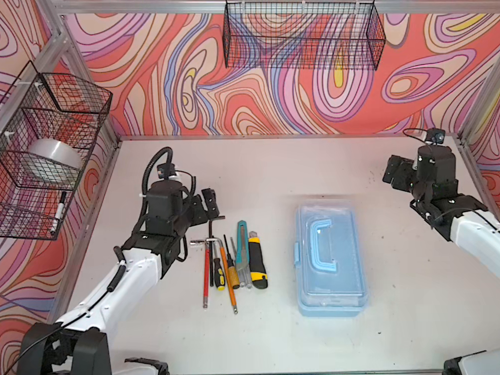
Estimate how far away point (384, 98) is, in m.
1.181
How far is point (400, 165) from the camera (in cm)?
79.3
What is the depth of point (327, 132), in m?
1.276
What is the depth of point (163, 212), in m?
0.657
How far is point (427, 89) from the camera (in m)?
1.159
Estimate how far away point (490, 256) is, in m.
0.543
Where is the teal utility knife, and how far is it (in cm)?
(242, 235), 98.4 cm
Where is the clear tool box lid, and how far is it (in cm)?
(329, 260), 81.5 cm
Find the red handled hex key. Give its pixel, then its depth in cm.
(206, 259), 94.1 cm
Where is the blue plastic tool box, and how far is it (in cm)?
(329, 265), 81.1 cm
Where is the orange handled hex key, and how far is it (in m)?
(220, 246), 0.971 m
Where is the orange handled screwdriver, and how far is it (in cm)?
(234, 270), 90.7 cm
